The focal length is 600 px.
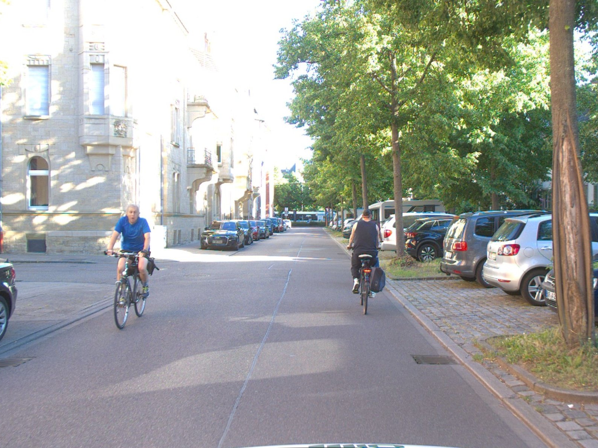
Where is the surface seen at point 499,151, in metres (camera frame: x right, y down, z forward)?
(8.45, -2.94, 25.10)

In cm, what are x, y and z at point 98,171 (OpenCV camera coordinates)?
(-813, -202, 2483)

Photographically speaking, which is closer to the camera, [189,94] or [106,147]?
[106,147]

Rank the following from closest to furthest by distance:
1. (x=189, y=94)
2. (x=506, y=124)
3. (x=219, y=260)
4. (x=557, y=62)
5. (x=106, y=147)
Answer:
(x=557, y=62), (x=219, y=260), (x=106, y=147), (x=506, y=124), (x=189, y=94)

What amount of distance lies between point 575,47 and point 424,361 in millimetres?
3592

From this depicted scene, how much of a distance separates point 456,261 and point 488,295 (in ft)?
6.72

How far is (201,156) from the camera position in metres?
40.6

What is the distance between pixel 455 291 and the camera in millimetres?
12655

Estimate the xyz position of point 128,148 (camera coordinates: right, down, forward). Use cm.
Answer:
(-700, -295, 2508)

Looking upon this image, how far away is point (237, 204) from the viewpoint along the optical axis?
60358mm

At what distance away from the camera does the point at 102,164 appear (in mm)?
24791

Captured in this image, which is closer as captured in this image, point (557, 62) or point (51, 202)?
point (557, 62)

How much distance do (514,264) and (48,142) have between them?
66.8 ft

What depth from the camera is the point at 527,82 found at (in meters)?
23.0

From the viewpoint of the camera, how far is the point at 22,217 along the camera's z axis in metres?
24.9

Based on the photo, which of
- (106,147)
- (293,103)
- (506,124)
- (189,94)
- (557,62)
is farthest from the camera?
(189,94)

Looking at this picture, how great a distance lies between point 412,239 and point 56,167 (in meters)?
14.5

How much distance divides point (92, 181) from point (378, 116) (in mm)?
12635

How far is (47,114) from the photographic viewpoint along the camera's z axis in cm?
2504

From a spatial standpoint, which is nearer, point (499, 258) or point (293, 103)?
point (499, 258)

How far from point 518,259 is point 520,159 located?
17.2 meters

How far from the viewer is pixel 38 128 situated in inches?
979

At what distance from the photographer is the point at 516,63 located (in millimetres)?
8104
